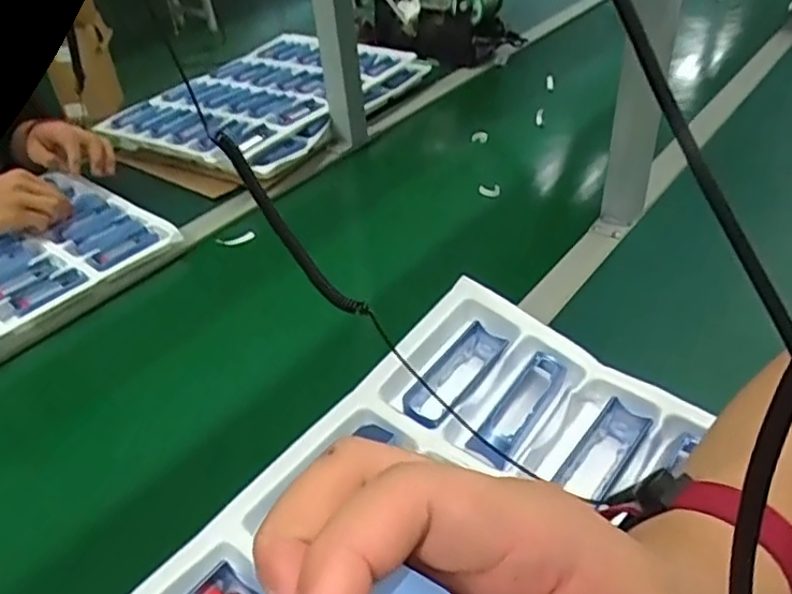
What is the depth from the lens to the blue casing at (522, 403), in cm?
39.9
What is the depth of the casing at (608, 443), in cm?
38.7
